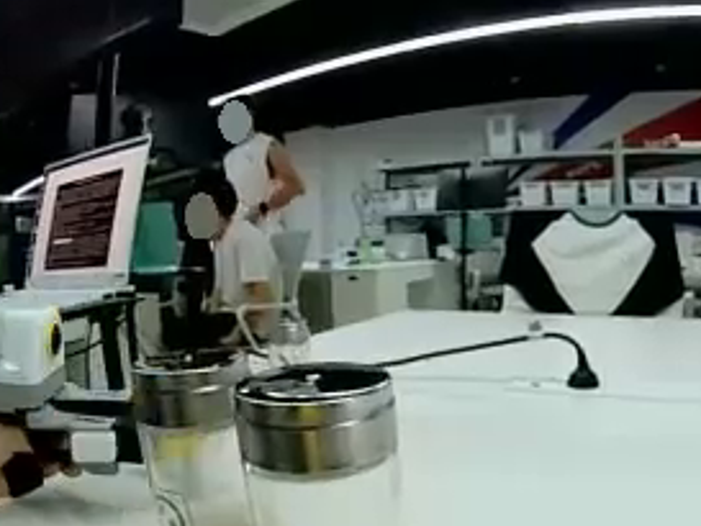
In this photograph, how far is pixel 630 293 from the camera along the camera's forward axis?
1.221 metres

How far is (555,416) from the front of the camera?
0.466 metres

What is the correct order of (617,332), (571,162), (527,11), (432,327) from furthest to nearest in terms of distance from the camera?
(571,162) → (527,11) → (432,327) → (617,332)

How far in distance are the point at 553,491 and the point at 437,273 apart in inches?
158.21

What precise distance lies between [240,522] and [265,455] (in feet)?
0.239

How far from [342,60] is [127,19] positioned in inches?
154.39

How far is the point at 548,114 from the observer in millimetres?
5007

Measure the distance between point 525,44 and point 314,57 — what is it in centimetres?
194.9

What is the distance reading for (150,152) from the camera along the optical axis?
32.68 inches

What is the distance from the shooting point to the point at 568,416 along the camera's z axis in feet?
1.517

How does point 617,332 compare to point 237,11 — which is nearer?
point 617,332

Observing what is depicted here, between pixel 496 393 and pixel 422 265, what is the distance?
11.683ft

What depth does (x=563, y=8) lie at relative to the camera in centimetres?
352.8

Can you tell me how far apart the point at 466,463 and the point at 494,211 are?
3860 mm

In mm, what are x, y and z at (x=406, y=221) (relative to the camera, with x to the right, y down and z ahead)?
(572, -423, 5570)

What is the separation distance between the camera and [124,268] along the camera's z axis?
0.799 m

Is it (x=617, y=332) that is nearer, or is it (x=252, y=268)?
(x=617, y=332)

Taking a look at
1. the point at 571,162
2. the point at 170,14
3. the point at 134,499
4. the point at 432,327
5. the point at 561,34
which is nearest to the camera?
the point at 134,499

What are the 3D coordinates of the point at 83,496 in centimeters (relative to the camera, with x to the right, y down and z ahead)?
(-21.3, 16.3, 35.1)

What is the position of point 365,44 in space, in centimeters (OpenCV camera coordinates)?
(5.0, -181.9, 430.6)

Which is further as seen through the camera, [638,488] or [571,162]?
[571,162]

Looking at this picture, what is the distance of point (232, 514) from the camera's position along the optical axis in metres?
0.203

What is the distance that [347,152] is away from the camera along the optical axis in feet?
19.455
